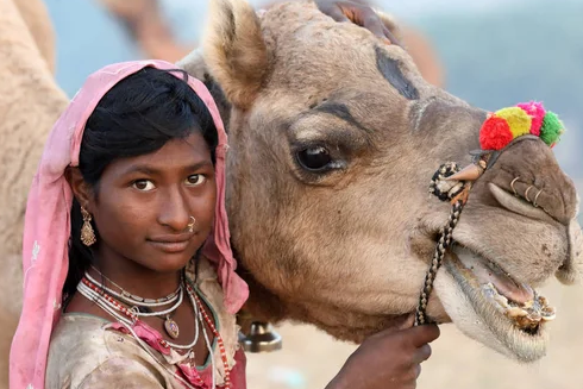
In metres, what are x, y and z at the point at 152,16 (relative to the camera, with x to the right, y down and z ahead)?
(-2.00, -2.57, 14.45)

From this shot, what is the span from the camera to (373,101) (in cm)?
277

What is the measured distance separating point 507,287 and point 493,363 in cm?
642

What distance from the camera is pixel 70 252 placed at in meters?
2.60

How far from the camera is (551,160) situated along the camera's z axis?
243 centimetres

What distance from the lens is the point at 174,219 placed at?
2.38 metres

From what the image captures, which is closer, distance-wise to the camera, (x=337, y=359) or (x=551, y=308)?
(x=551, y=308)

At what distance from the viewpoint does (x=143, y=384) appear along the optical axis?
227 cm

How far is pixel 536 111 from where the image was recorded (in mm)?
2485

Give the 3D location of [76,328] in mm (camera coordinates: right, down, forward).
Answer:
(-513, 321, 2388)

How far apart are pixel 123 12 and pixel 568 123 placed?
9.28 meters

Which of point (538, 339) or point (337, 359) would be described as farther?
point (337, 359)

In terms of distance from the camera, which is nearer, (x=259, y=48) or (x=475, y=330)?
(x=475, y=330)

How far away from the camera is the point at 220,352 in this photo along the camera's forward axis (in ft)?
8.84

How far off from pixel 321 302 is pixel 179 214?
2.28ft

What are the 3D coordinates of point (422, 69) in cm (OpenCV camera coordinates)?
(173, -164, 1325)

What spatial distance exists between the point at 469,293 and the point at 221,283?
76 cm

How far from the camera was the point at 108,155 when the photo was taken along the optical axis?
7.80 feet

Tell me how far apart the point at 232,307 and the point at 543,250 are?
91 centimetres

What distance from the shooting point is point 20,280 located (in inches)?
141

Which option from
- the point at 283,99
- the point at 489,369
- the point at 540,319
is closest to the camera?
the point at 540,319

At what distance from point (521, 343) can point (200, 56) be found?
54.5 inches

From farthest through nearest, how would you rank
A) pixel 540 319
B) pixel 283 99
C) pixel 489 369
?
pixel 489 369 > pixel 283 99 > pixel 540 319
